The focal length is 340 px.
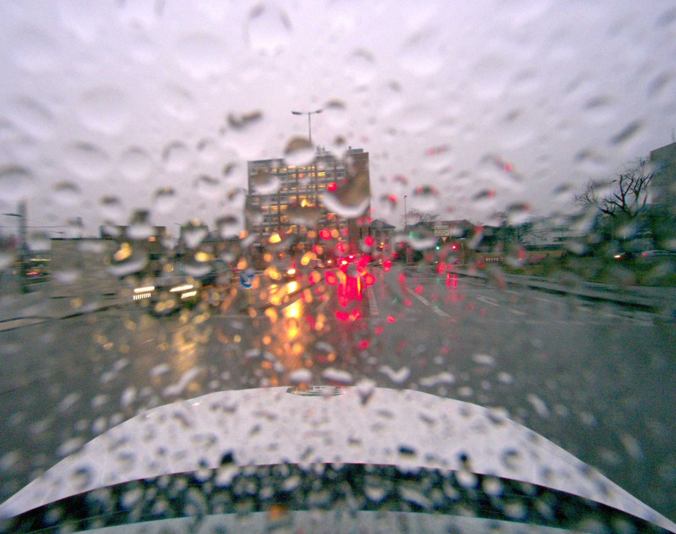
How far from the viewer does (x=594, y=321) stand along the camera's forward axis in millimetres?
8314

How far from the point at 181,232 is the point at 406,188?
119ft

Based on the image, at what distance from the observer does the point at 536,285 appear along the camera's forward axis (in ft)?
55.9

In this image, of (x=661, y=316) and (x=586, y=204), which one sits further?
(x=586, y=204)

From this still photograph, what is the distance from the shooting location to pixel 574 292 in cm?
1409

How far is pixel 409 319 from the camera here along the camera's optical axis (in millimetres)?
8501

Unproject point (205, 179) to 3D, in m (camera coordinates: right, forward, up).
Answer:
(-3.98, 9.62, 2.58)

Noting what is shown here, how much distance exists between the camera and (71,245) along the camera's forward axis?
15.3 meters

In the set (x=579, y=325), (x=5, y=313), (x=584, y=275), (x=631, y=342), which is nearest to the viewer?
(x=631, y=342)

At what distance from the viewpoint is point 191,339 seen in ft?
31.8

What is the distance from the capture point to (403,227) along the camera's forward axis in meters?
43.2

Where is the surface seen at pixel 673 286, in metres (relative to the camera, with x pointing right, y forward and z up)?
(12.50, 13.91, -0.71)

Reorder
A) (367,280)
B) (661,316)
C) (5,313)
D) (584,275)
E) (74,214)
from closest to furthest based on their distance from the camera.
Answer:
(661,316)
(5,313)
(74,214)
(584,275)
(367,280)

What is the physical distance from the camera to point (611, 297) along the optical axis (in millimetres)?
12065

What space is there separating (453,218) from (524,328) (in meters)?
36.3

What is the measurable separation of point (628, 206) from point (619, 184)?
2.70 metres

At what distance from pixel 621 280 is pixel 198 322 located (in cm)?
1829

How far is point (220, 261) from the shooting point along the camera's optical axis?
397 inches

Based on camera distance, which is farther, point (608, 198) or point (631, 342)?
point (608, 198)

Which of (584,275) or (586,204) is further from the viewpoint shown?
(586,204)

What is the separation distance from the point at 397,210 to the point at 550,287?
28.2 metres

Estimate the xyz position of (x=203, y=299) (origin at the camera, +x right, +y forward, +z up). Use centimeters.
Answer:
(-412, 985, -97)

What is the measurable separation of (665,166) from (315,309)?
140 feet
